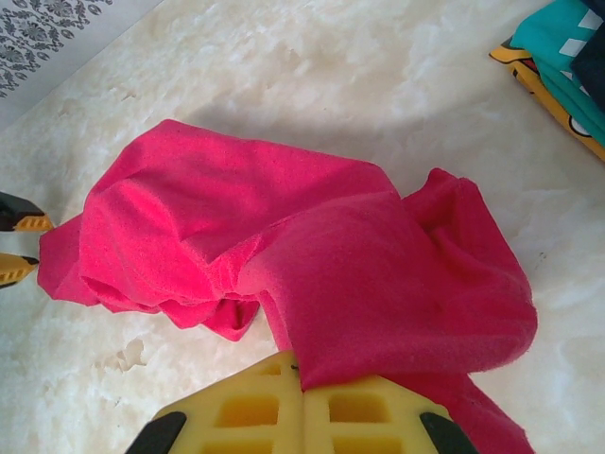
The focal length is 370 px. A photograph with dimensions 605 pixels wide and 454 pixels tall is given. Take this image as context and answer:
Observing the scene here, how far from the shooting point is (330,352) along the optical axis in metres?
0.079

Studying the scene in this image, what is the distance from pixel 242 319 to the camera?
28.8cm

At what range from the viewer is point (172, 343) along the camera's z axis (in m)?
0.330

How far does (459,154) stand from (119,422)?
369 millimetres

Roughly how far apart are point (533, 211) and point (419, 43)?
0.148 meters

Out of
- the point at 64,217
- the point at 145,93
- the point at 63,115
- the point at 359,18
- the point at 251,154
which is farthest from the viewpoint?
the point at 63,115

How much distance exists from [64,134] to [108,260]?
1.164 ft

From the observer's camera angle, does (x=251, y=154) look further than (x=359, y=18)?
No

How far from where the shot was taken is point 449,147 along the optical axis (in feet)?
0.799

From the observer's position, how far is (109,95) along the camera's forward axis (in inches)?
19.05

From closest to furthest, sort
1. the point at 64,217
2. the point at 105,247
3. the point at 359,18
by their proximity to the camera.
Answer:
the point at 105,247 → the point at 359,18 → the point at 64,217

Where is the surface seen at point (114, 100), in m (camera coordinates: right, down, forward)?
(-0.241, -0.167, 0.474)

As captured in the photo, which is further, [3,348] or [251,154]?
[3,348]

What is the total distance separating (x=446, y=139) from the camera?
24.6cm

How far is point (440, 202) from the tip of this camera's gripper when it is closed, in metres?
0.143

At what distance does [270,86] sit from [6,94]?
1.635ft

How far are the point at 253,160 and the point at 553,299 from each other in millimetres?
190

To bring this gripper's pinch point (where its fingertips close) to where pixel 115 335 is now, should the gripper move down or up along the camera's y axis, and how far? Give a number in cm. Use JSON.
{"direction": "down", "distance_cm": 7.0}

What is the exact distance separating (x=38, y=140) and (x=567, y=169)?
668 mm

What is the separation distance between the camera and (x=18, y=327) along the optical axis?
473 millimetres

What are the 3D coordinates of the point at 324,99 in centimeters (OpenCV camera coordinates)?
(1.8, -10.7, 30.4)

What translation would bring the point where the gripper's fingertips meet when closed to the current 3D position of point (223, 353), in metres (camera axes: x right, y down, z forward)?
(-0.064, 0.063, 0.206)

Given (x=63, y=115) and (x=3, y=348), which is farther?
(x=63, y=115)

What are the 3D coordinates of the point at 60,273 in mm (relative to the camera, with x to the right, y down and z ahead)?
(-276, 49, 419)

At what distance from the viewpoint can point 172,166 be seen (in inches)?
10.29

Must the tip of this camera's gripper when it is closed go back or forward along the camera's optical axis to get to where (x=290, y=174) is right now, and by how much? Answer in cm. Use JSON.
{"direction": "forward", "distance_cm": 13.1}

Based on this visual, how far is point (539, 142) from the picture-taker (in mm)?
217
